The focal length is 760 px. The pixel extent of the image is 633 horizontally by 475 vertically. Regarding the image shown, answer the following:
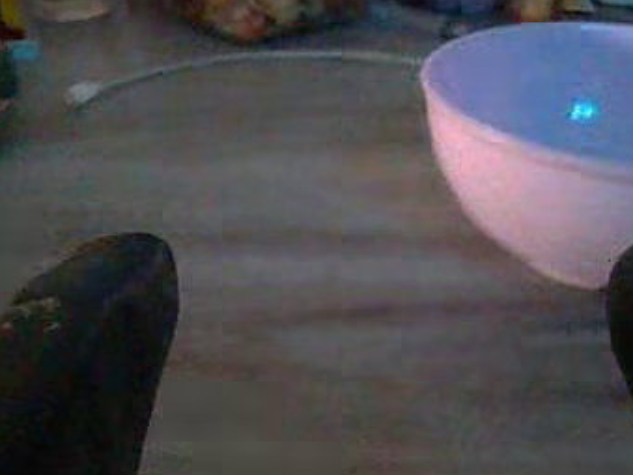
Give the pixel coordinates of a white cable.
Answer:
(236, 57)

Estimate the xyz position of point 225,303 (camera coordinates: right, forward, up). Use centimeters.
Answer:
(-2.9, 24.6, -2.2)

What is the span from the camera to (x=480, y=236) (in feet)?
0.917

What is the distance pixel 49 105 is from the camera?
390mm

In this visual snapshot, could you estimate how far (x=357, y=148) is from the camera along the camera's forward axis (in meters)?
0.346

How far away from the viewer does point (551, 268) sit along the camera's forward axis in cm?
22.8

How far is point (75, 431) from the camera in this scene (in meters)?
0.067

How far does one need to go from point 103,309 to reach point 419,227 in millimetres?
217

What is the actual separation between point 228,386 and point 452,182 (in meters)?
0.095

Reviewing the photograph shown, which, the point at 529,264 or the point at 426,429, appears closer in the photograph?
the point at 426,429

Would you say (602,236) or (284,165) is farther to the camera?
(284,165)

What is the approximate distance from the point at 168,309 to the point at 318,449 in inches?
4.19

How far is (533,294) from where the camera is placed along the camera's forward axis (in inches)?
9.78

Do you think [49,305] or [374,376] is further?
[374,376]

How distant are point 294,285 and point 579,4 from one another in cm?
40.6

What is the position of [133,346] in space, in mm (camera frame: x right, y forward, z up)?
(-20, 84, -12)

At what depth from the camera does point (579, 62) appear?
0.289 meters

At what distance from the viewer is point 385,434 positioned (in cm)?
19.8
